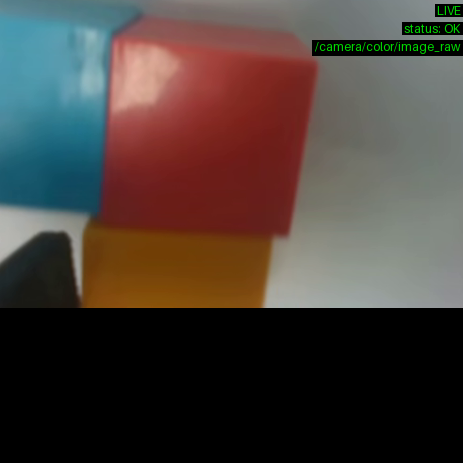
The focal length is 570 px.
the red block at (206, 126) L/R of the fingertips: Left.
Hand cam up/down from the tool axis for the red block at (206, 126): Up.
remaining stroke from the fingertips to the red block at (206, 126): 0.008 m.
